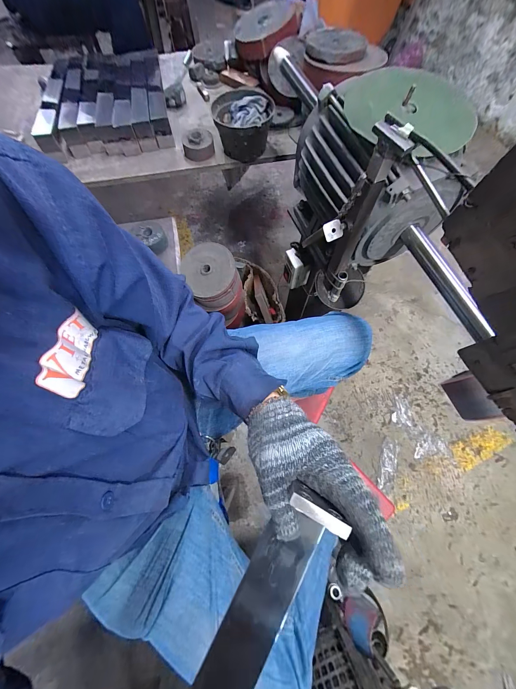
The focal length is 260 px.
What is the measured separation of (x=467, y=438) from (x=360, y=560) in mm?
1293

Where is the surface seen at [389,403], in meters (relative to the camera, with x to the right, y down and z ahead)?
(0.608, 0.267, 1.206)

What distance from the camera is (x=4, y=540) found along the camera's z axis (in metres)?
0.191

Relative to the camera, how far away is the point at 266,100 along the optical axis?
741 mm

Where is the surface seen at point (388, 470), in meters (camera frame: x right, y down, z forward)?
(0.552, 0.529, 1.110)

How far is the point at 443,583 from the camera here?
98.9 centimetres

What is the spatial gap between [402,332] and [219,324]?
48.90 inches

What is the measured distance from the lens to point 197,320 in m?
0.374

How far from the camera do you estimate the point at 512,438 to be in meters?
1.158

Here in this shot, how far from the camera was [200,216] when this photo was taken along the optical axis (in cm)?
157.7

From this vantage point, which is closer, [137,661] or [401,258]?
[137,661]

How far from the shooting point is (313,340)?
46.3 cm

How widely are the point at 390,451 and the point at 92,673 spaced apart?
1330 millimetres

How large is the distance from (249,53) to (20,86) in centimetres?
86.1

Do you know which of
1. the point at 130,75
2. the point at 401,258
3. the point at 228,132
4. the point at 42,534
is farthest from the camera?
the point at 401,258

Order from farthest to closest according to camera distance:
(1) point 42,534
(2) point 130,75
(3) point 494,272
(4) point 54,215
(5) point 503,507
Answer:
(5) point 503,507 > (2) point 130,75 > (3) point 494,272 > (1) point 42,534 > (4) point 54,215

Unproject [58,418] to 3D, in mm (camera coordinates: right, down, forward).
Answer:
(-163, 60, 217)

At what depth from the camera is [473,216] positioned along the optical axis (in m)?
0.252

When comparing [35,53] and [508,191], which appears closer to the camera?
[508,191]

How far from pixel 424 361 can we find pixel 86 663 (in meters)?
1.773

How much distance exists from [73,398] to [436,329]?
1.523 meters

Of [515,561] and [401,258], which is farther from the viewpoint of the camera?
[401,258]

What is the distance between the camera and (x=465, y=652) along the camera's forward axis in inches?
36.55
